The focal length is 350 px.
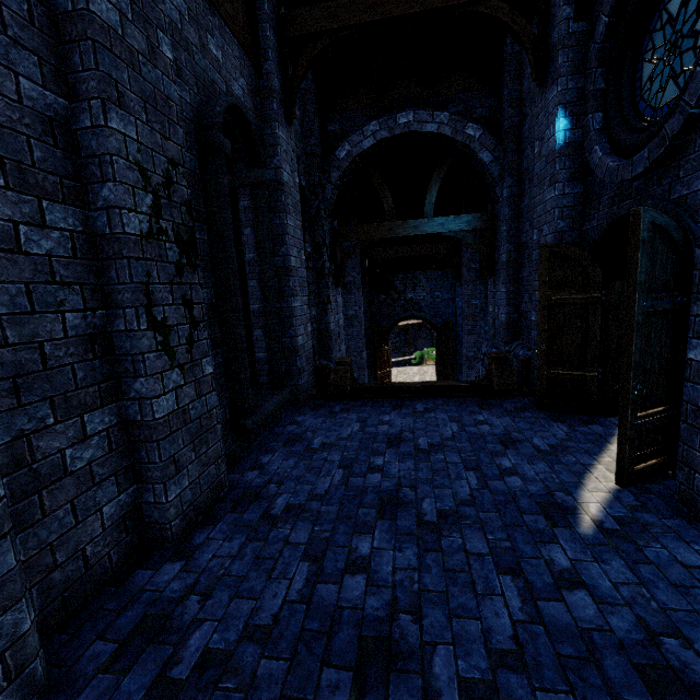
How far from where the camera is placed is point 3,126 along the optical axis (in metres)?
2.12

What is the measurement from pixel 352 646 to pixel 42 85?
414 cm

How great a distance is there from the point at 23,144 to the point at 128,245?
780 millimetres

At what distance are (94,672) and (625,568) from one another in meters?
3.54

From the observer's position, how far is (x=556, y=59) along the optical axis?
17.4 ft

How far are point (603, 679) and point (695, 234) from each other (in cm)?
364

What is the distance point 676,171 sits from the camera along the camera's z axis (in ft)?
11.6

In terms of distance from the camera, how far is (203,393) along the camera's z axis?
3570 mm

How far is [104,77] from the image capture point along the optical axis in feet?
8.25

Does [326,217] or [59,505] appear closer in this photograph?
[59,505]

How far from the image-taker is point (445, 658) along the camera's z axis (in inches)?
78.6

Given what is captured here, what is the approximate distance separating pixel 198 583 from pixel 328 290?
24.7 feet

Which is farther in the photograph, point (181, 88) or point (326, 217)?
point (326, 217)

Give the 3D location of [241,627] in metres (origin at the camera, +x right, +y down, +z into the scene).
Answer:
(-0.71, 1.80, 2.27)

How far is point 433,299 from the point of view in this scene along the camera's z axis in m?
18.2

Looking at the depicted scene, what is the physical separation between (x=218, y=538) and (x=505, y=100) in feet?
32.7

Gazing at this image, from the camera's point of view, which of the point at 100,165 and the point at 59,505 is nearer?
the point at 59,505

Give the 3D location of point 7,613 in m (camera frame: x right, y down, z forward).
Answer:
(-1.76, 1.35, 1.80)

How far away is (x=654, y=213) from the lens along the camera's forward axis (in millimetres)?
3113

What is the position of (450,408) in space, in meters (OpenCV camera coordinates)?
(1.75, 1.02, 6.11)

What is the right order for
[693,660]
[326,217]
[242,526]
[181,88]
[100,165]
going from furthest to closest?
1. [326,217]
2. [181,88]
3. [242,526]
4. [100,165]
5. [693,660]

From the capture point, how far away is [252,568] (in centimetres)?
277

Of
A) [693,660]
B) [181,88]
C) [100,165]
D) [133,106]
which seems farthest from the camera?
[181,88]
